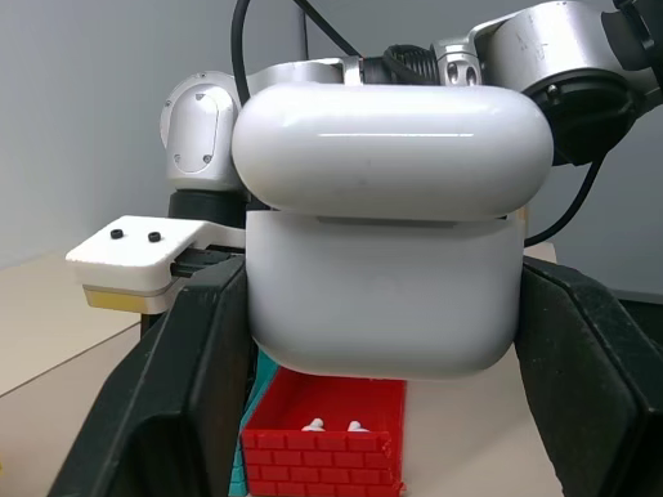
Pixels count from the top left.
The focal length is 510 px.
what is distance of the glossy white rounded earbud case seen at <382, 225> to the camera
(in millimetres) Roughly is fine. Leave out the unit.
87
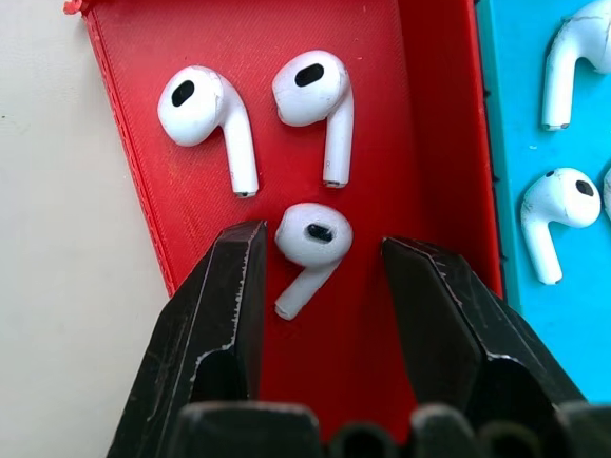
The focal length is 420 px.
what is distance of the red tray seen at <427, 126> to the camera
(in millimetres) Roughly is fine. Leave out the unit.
95
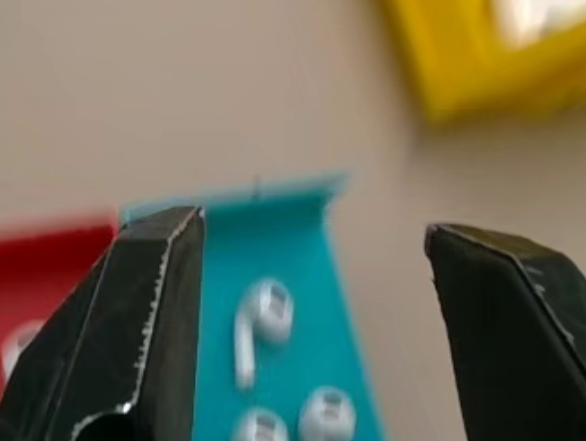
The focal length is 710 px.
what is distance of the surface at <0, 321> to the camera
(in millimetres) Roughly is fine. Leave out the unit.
202
